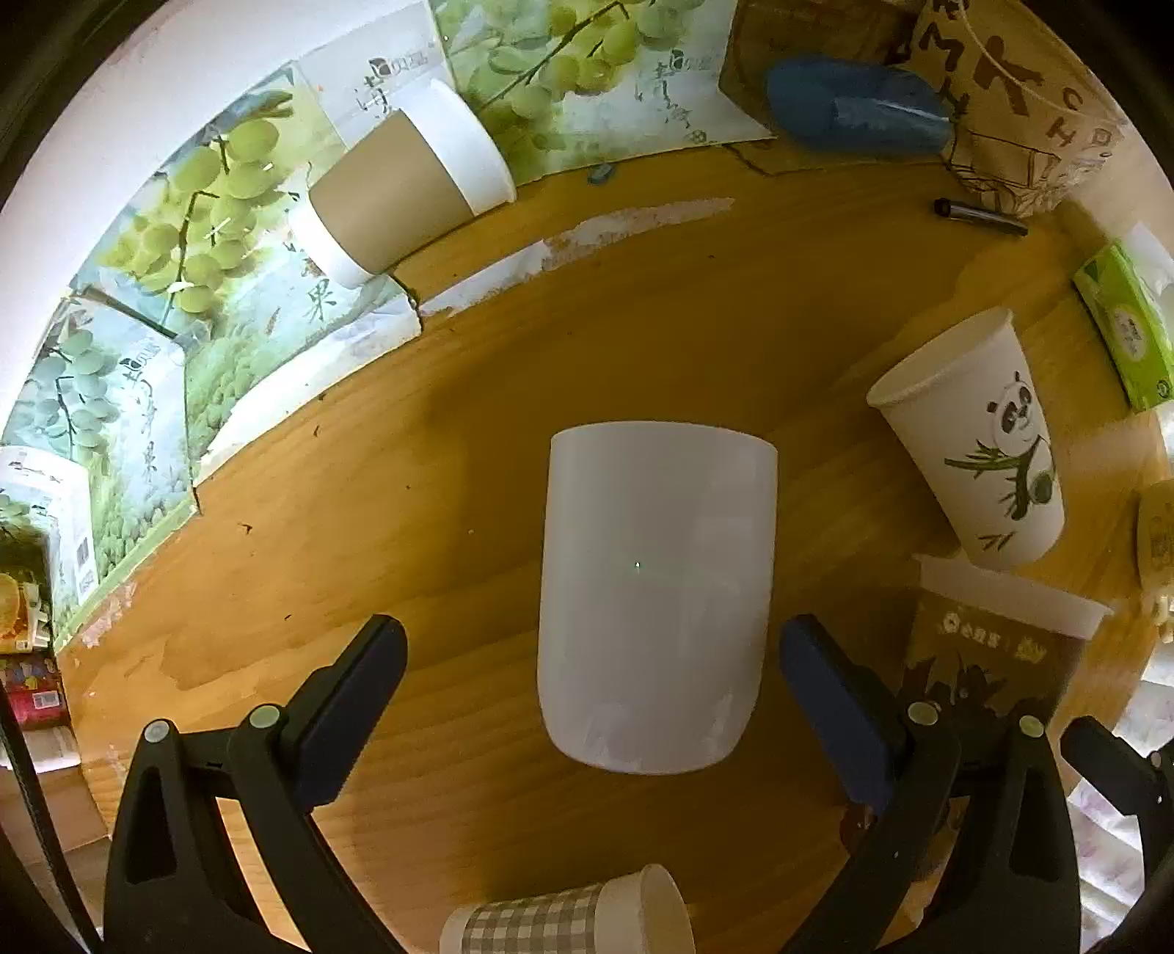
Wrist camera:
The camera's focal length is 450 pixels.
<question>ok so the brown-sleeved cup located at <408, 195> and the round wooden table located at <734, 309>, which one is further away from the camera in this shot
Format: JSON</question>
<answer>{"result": "round wooden table"}</answer>
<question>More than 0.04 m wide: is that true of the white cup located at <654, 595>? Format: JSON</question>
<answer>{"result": true}</answer>
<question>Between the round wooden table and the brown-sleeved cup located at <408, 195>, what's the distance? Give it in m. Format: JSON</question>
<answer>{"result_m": 0.137}</answer>
